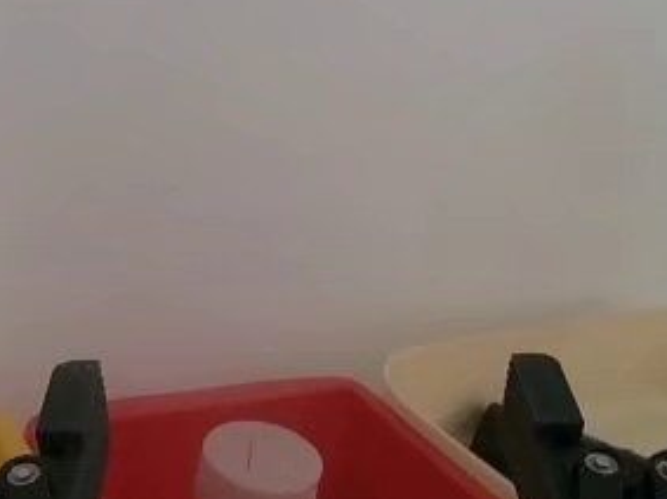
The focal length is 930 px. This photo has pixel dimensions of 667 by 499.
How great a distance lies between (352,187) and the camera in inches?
20.24

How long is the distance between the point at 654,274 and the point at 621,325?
3.29 inches

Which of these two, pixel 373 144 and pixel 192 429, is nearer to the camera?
pixel 192 429

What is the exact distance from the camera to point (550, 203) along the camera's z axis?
63.8 centimetres

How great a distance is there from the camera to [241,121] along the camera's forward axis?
1.476ft

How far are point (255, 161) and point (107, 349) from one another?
11.8 cm

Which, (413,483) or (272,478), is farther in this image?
(413,483)

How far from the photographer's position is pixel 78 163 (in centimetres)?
39.9

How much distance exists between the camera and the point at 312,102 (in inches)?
18.70

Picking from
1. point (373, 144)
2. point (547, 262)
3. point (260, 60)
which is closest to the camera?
point (260, 60)

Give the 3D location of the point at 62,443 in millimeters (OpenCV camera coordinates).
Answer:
(-48, 34, 160)

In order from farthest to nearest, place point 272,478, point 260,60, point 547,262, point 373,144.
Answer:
point 547,262 > point 373,144 > point 260,60 > point 272,478

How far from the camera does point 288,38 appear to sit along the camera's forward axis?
1.478ft

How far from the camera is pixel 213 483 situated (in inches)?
15.09

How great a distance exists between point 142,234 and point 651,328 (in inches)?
17.34

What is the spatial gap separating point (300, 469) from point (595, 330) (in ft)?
1.18

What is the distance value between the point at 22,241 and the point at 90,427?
0.25 m

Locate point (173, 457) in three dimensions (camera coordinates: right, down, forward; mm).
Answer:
(-78, 102, 444)

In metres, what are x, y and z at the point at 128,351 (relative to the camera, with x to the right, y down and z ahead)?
(-0.101, 0.051, 0.450)

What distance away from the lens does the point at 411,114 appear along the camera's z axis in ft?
1.72

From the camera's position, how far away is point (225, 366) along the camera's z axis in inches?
19.50

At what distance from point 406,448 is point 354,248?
12.0cm

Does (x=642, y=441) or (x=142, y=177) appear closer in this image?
(x=142, y=177)
